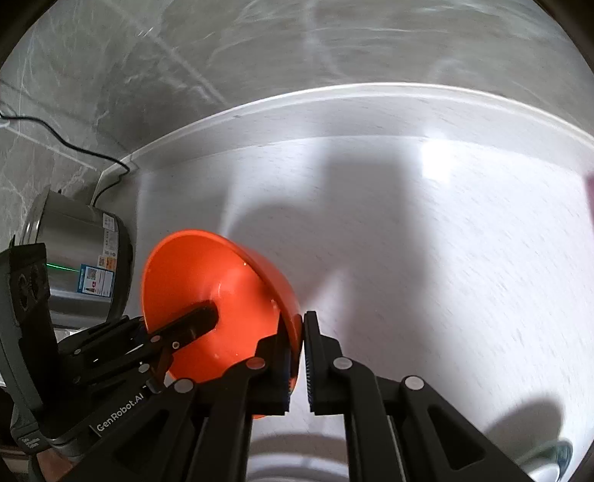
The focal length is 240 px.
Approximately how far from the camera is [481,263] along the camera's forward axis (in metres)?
0.15

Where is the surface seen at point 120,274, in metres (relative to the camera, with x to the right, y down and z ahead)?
(-0.282, 0.048, 0.293)

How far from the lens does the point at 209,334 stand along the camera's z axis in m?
0.15

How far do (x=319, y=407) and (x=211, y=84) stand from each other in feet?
0.85

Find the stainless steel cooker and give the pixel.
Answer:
(77,261)

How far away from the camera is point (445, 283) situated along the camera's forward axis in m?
0.15

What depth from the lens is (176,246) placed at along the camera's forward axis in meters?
0.12

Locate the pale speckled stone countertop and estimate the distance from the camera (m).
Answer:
[428,261], 0.165 m

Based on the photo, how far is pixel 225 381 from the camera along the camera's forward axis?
0.06 m

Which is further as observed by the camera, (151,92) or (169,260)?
(151,92)

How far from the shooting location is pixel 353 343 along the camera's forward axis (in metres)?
0.17

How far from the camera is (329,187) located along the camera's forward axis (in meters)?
0.21

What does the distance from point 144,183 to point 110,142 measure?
114 mm

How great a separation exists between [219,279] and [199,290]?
0.02 metres

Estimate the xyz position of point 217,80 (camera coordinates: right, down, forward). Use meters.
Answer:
(-0.076, -0.157, 0.177)

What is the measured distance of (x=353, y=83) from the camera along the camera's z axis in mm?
164

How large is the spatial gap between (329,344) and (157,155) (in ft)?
1.23

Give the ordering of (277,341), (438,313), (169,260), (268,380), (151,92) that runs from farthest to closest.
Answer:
(151,92) > (438,313) > (169,260) > (277,341) > (268,380)

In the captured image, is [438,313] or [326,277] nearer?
[438,313]
